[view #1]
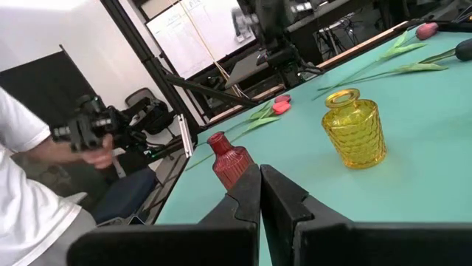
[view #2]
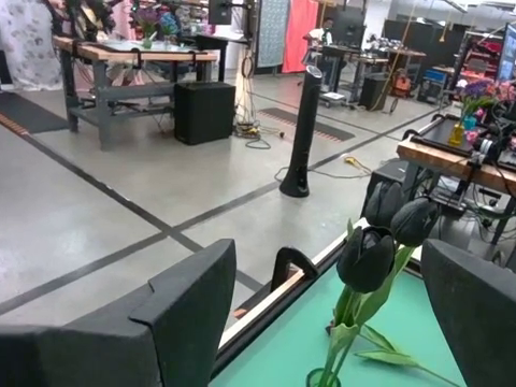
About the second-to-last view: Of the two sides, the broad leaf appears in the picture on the right.
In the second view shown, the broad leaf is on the right.
